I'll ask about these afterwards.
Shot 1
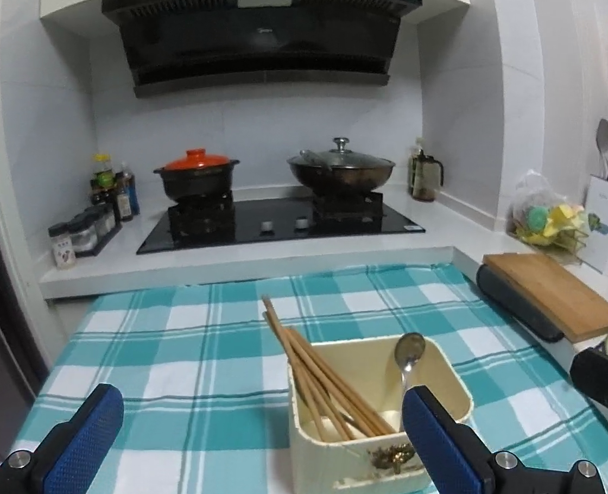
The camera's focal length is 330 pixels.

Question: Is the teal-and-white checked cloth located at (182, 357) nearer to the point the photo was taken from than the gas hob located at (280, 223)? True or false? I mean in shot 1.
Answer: True

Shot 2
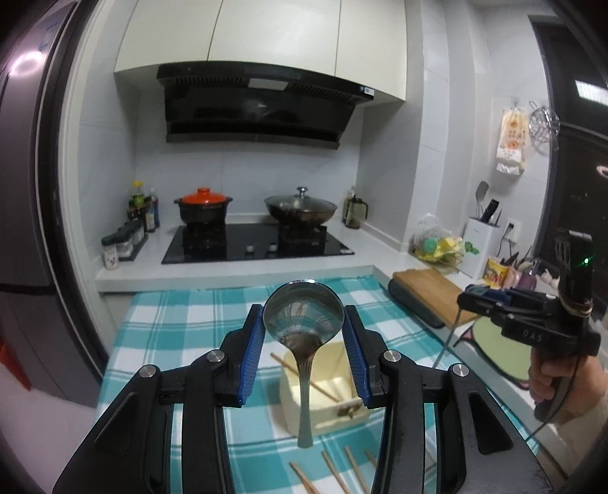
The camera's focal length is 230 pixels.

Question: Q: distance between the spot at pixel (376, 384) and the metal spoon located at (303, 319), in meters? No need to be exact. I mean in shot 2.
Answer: Somewhere around 0.05 meters.

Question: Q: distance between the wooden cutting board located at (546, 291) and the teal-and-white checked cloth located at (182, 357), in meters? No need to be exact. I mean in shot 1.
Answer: They're about 0.67 meters apart.

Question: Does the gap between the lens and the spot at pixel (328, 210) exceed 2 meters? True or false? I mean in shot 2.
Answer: False

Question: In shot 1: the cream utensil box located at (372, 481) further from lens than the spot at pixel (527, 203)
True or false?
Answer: False

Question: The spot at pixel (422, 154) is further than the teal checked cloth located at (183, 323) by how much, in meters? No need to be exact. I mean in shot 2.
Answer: 0.32 meters, approximately.

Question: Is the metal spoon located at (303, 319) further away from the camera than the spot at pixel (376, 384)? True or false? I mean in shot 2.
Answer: True

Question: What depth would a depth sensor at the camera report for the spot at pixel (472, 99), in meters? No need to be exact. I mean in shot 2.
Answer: About 0.67 meters.

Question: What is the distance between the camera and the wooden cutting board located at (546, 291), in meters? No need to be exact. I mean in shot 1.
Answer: 0.52 meters or so.

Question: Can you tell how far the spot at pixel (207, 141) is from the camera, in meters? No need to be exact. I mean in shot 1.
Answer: The camera is 1.14 meters from the spot at pixel (207, 141).

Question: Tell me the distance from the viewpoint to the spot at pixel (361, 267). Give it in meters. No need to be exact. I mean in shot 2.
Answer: Depth: 0.87 meters.

